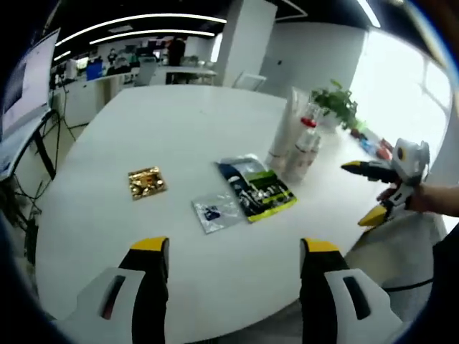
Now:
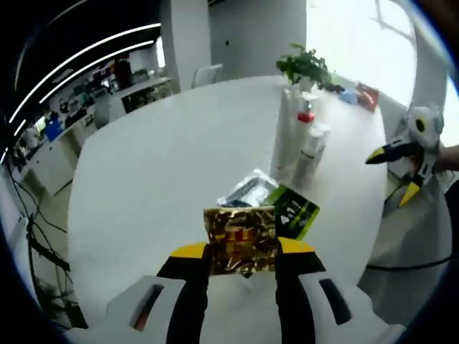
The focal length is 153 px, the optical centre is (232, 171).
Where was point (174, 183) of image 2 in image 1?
[186, 138]
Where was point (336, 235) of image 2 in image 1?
[304, 229]
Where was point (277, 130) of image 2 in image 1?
[281, 121]
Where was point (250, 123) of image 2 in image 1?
[267, 127]
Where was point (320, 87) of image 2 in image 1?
[344, 128]
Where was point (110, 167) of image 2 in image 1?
[138, 112]
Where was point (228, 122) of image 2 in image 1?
[249, 119]
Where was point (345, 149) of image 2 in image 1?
[342, 176]
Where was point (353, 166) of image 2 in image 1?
[344, 191]
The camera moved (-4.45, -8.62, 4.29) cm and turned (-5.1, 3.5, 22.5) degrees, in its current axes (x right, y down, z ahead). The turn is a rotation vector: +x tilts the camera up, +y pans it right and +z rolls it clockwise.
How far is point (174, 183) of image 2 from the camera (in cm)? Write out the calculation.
In image 1: (186, 138)
Lens distortion: small
Corrected for the turn = (186, 138) rotated by (5.1, -3.5, -22.5) degrees = (163, 146)
Shift in y = 146 - 183 = -37 px
Pixels from centre = 146 - 171 = -25 px
Depth = (focal length × move down - pixels from centre × move ahead) / shift = (153 × (-8.62) - (-25) × 4.29) / (-37) = (-1318.86 - (-107.25)) / (-37) = -1211.61 / (-37) = 32.7 cm
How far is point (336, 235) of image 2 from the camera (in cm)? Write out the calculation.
In image 1: (304, 229)
Lens distortion: too large to triangulate
Depth ≈ 20.9 cm
